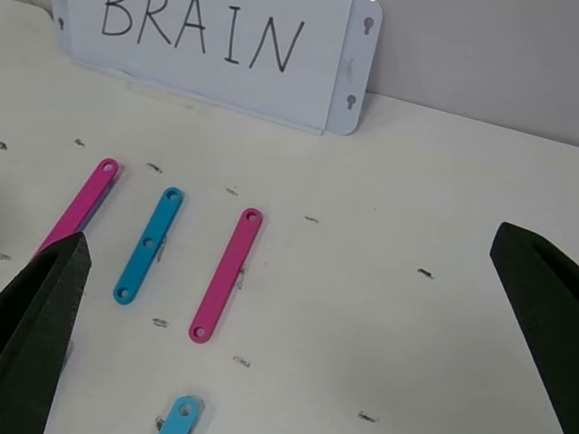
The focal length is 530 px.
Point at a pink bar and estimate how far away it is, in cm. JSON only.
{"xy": [241, 241], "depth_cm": 45.6}
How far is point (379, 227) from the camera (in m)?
0.453
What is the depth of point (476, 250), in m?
0.434
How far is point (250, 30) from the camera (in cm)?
47.4
